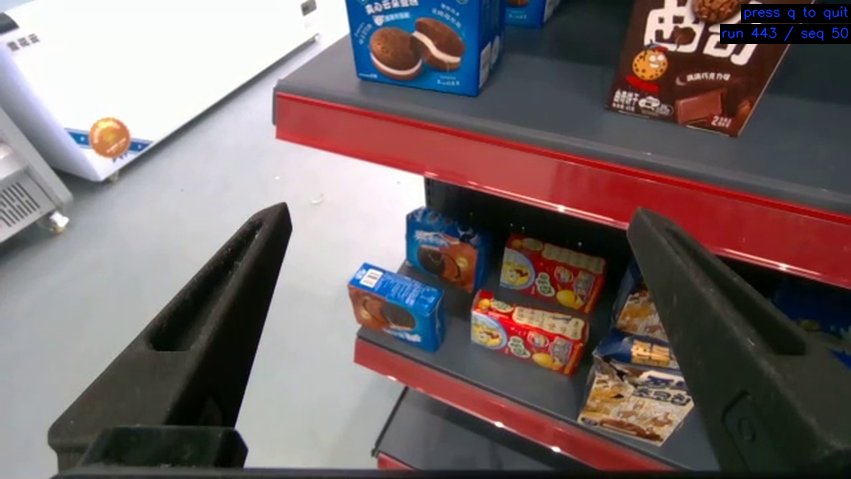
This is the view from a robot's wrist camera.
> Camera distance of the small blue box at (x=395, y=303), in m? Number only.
0.587
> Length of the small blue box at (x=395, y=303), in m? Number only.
0.138
